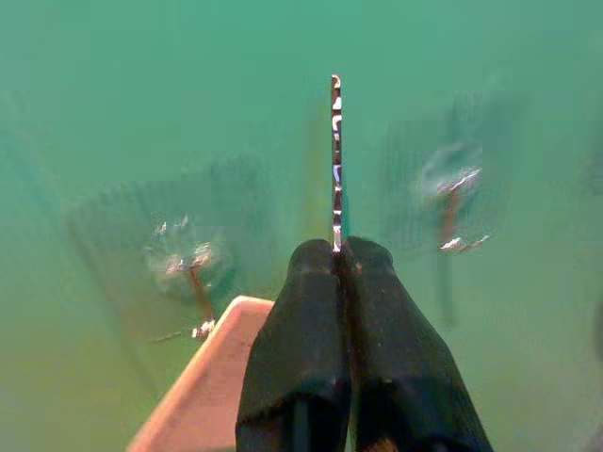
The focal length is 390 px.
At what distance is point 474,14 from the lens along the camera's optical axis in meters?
0.101

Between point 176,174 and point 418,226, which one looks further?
point 418,226

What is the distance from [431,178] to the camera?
0.409 feet

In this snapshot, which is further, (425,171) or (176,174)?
(425,171)

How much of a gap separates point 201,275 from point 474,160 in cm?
9.5

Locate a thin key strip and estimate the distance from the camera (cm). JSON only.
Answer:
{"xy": [334, 160], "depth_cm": 10.9}

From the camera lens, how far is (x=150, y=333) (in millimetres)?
119

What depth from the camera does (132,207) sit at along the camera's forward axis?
98 millimetres

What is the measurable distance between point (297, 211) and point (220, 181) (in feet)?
0.079

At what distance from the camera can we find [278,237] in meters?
0.115

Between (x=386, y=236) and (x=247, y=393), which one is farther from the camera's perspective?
(x=386, y=236)

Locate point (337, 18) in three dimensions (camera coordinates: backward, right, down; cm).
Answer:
(-9.2, 0.8, -5.0)

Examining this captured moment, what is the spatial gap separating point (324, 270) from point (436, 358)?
0.103ft

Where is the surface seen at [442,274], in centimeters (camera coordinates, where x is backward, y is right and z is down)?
(-14.8, 5.4, 1.9)

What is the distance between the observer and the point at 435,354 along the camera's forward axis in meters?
0.061

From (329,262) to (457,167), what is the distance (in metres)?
0.061

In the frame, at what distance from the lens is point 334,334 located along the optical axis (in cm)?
6.4

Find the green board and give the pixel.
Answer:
(187,84)

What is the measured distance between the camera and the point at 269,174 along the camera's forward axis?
0.105 metres
